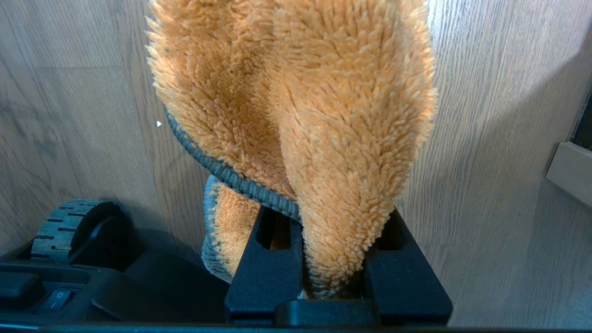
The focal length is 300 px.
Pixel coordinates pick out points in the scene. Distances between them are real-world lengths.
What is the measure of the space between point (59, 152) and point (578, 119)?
772 millimetres

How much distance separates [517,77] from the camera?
1.269 feet

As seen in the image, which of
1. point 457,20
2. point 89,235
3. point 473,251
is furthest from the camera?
point 473,251

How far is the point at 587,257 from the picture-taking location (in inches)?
20.64

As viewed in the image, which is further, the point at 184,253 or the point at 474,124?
the point at 184,253

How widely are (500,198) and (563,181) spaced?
81 millimetres

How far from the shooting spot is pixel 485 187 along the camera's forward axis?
45.7 cm

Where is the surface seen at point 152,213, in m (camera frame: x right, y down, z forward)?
(-0.244, 0.078, 0.504)

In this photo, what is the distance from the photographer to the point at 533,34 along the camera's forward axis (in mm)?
365

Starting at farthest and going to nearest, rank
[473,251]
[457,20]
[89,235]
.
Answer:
1. [473,251]
2. [89,235]
3. [457,20]

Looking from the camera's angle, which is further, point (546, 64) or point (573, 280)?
point (573, 280)

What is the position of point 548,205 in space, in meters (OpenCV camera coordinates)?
(0.411, 0.061, 0.477)

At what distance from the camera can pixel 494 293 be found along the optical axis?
55.9 centimetres

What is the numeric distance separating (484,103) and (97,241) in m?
0.584

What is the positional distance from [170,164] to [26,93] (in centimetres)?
22.2

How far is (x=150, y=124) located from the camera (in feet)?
1.432

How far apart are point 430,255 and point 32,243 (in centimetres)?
60.1

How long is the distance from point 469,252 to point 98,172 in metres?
0.638

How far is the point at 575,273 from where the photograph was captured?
0.541 m

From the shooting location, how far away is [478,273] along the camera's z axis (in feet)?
1.756

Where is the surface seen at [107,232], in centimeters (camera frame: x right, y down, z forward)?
(-29.2, 10.0, 45.7)

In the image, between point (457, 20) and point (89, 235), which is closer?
point (457, 20)

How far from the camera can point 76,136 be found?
450 millimetres
